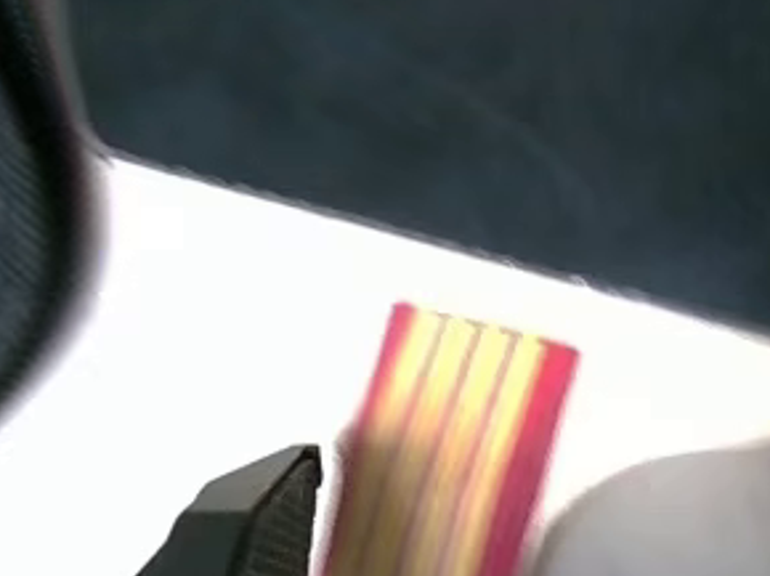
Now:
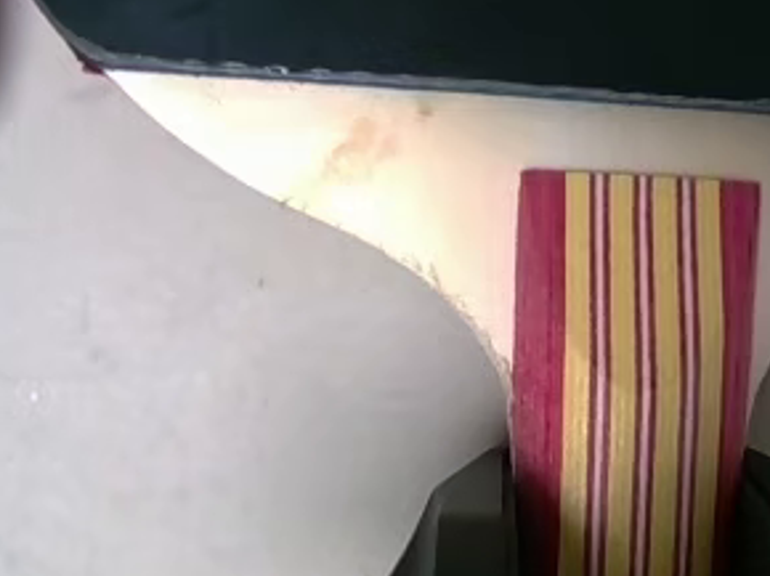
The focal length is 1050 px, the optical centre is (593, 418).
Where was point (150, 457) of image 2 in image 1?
out of view
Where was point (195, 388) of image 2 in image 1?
out of view
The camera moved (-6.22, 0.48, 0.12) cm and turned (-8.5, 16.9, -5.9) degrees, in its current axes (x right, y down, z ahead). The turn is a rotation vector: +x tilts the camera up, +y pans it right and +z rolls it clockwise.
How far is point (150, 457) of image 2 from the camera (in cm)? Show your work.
In image 1: out of view, so can't triangulate
Estimated depth: about 14.2 cm
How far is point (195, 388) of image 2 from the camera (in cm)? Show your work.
In image 1: out of view, so can't triangulate
Estimated depth: about 14.1 cm
